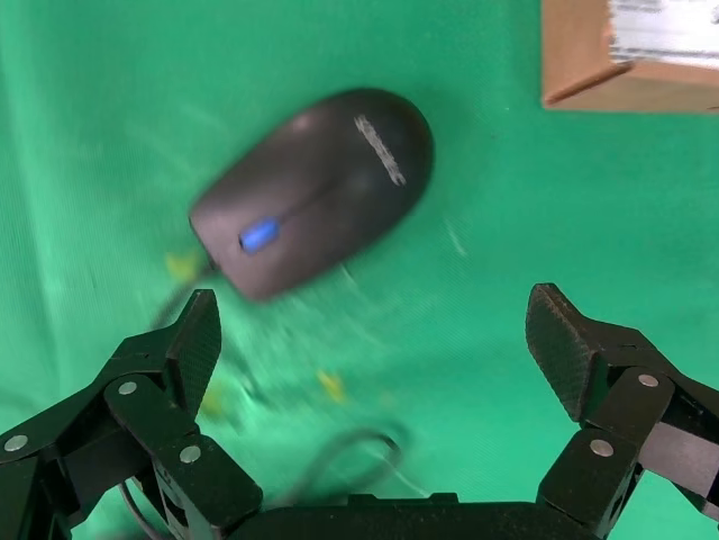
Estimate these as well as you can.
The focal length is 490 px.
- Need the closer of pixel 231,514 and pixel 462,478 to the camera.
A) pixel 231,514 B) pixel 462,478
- A) pixel 231,514
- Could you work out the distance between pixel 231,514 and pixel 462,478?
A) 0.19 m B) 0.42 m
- A) 0.19 m
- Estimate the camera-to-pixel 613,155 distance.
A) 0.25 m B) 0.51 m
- A) 0.25 m
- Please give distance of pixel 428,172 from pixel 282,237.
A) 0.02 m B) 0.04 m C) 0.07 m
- C) 0.07 m
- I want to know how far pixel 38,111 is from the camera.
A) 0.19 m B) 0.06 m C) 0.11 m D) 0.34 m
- A) 0.19 m
